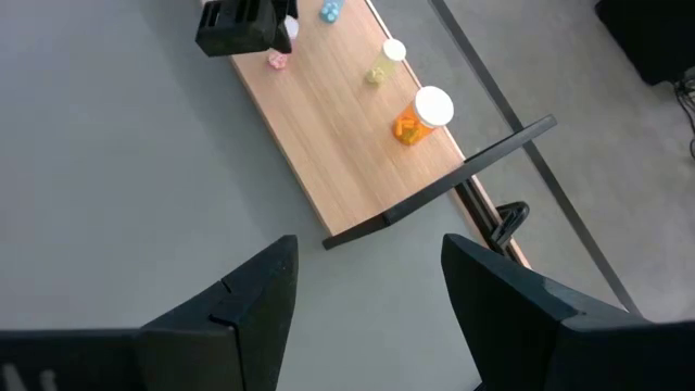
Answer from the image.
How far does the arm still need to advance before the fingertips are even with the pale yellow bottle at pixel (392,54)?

About 30.7cm.

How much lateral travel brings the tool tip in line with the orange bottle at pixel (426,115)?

7.4cm to the right.

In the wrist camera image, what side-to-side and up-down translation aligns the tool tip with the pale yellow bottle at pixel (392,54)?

4.1cm to the right and 6.3cm up.

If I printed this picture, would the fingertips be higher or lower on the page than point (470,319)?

Higher.

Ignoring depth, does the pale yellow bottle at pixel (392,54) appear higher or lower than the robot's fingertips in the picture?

Higher.

